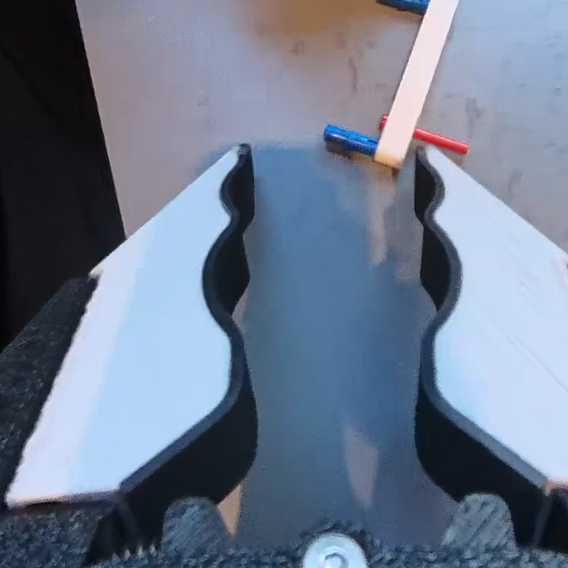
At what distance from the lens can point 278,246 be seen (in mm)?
156

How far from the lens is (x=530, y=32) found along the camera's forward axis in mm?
153

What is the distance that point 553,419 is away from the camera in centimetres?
7.0

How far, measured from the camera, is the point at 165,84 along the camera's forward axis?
166 millimetres

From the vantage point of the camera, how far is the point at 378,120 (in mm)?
156
